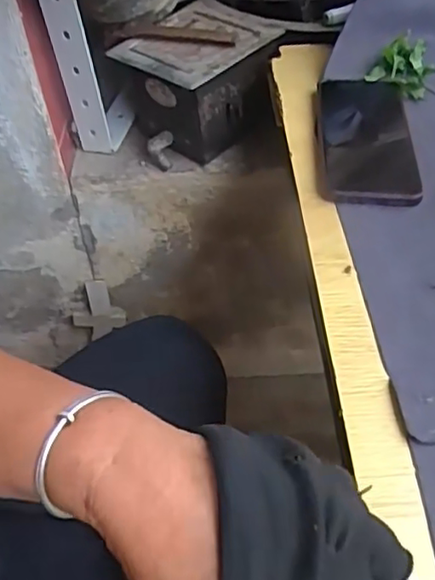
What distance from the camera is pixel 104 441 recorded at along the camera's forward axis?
0.270 metres

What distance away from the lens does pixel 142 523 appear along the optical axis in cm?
24.9

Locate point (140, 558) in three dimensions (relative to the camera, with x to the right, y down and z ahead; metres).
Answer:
(-0.030, 0.104, 0.247)

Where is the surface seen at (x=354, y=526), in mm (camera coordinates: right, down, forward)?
(56, 96, 262)

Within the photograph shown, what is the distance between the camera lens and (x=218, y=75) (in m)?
0.592

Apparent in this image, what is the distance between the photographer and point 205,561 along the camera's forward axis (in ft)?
0.798

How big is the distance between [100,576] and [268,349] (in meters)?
0.500

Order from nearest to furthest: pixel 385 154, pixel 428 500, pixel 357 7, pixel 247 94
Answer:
1. pixel 428 500
2. pixel 357 7
3. pixel 247 94
4. pixel 385 154

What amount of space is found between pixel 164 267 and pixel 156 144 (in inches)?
6.99

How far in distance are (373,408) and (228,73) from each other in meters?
0.380

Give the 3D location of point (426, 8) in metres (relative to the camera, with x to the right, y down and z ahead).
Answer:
(0.219, -0.297, 0.629)

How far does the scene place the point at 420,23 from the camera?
0.629 m

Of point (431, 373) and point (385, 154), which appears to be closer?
point (431, 373)

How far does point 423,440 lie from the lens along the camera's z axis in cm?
35.1

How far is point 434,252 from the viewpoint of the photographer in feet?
1.455

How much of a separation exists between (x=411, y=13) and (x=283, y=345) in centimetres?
47.5

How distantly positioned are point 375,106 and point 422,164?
0.790ft

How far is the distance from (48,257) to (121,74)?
238mm

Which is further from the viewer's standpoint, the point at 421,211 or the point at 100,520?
the point at 421,211

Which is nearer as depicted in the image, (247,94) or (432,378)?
(432,378)

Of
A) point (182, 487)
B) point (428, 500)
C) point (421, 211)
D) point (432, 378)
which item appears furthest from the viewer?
point (421, 211)

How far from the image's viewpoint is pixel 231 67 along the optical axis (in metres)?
0.600

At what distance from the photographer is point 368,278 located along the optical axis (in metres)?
0.421
